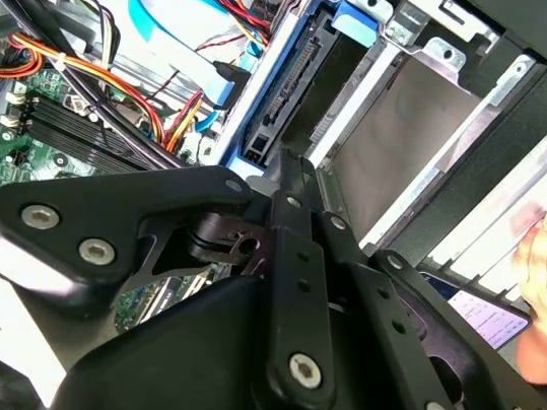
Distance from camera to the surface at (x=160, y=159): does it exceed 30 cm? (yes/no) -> no
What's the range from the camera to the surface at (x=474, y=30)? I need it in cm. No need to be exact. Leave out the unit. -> 14
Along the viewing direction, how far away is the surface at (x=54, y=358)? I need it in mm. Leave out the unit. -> 63
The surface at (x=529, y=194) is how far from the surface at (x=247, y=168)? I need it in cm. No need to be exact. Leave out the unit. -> 32
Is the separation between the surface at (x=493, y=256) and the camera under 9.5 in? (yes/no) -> no
